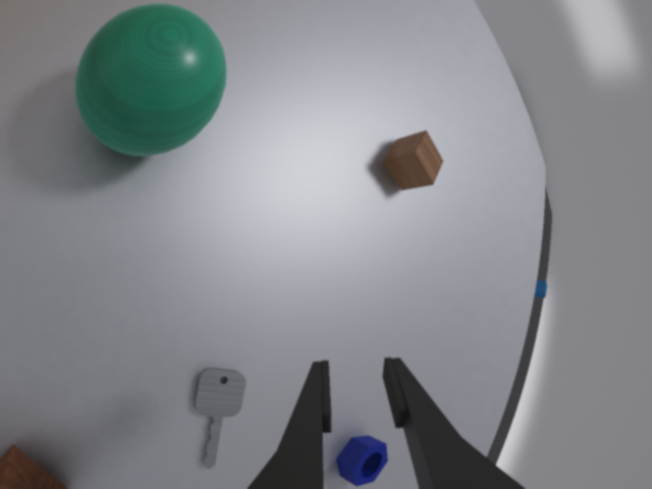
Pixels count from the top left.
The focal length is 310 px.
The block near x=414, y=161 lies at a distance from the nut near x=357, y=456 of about 196 millimeters.
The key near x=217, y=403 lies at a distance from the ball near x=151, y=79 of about 132 millimeters.
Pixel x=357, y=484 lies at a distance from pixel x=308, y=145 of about 216 millimeters.
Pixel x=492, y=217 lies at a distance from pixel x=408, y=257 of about 196 millimeters.
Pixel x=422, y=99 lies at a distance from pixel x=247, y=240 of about 212 millimeters.
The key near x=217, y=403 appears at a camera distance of 127 millimeters.
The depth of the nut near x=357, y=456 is 169 millimeters.
